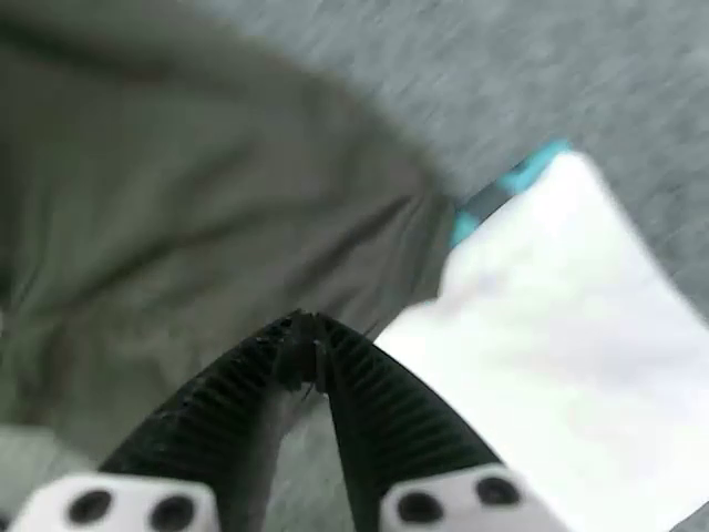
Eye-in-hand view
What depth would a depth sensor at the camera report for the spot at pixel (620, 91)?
~21.6 centimetres
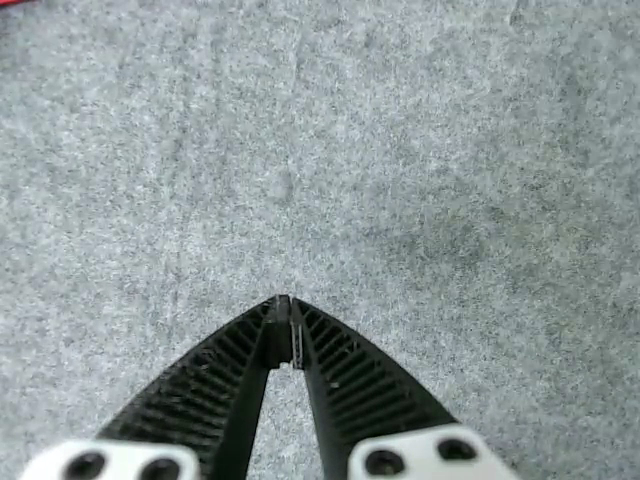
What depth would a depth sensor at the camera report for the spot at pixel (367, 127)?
~18.7 centimetres
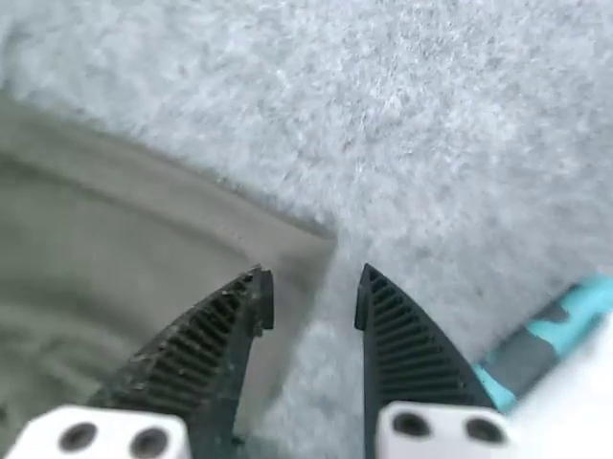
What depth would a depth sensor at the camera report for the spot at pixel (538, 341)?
~14.7 centimetres
